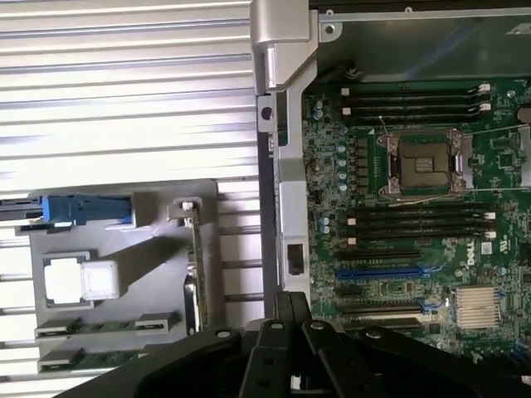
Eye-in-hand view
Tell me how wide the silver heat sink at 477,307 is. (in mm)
~43 mm
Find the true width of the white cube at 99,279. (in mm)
~28 mm
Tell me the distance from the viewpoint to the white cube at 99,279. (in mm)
~234 mm
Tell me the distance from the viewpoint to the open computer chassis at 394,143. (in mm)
~351 mm
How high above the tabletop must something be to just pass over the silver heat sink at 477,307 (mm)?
~29 mm
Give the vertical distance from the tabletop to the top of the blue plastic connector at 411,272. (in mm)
~31 mm
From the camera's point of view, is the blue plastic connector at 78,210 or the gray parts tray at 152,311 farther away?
the gray parts tray
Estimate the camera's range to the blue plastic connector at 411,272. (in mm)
~352 mm
